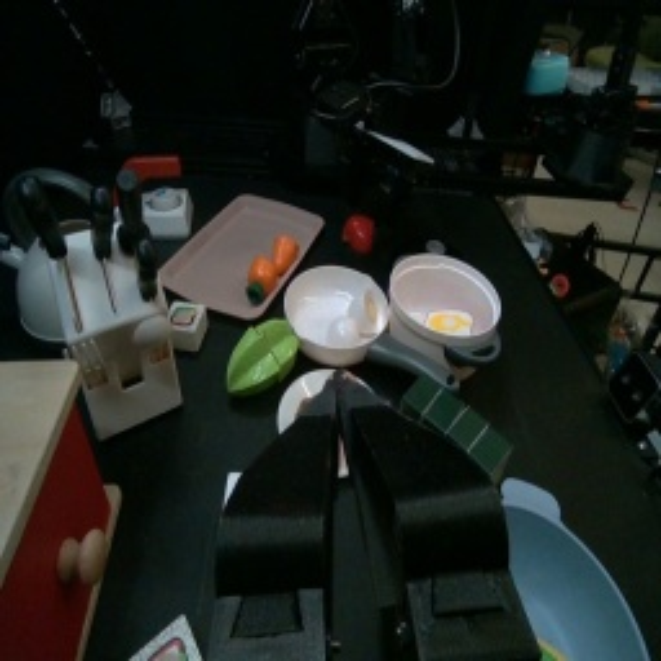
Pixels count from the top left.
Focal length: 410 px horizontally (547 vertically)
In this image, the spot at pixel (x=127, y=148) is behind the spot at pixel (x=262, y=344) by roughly 0.40 metres.
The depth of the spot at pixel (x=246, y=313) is 0.54 metres.
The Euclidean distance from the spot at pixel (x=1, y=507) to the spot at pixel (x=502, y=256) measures 0.69 metres.
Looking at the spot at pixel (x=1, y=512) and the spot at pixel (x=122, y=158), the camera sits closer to the spot at pixel (x=1, y=512).
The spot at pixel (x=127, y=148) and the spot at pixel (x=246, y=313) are 0.53 metres apart.
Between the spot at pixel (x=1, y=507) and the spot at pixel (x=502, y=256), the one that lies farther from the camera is the spot at pixel (x=502, y=256).
